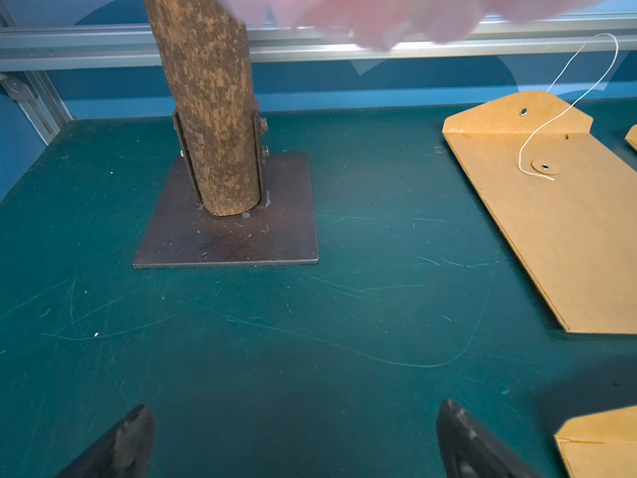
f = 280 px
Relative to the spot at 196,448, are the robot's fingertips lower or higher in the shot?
Higher.
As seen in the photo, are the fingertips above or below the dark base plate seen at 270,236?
Below.
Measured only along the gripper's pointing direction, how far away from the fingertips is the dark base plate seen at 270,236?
15.0 cm.
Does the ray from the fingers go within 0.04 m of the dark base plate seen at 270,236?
Yep.
